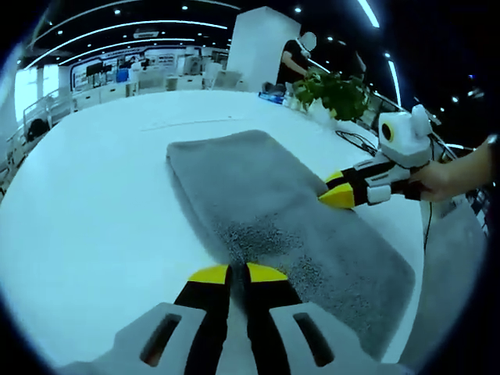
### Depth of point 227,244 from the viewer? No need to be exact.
124 millimetres

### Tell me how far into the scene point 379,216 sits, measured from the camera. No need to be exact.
218 millimetres

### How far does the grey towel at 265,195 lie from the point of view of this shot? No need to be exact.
171 millimetres

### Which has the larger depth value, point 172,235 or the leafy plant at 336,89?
the leafy plant at 336,89

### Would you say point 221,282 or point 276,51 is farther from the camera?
point 276,51

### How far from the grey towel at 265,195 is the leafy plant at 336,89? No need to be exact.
688 millimetres

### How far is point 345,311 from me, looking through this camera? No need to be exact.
85 millimetres

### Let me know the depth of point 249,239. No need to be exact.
130 millimetres

